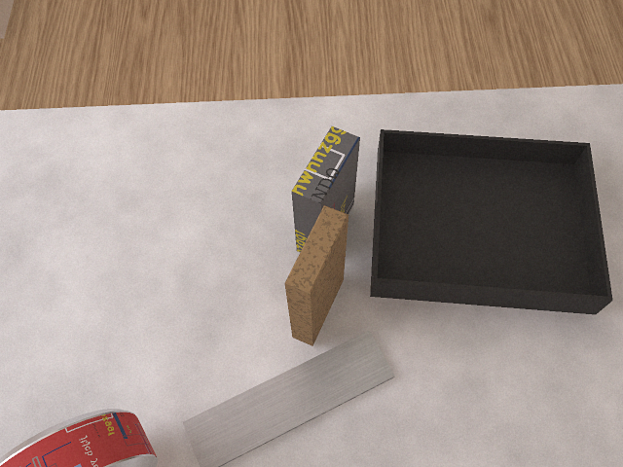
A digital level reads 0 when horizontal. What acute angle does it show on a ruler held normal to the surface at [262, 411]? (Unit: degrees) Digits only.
90
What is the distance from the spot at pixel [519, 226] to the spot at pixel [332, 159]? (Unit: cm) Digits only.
16
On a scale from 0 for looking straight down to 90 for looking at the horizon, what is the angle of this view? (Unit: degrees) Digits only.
27
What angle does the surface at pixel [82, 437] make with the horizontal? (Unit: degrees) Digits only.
33
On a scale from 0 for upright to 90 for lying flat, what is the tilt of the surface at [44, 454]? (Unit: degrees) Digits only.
84
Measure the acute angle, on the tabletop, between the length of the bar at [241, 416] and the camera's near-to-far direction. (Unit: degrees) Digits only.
65
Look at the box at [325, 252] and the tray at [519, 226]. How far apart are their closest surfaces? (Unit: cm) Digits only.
2
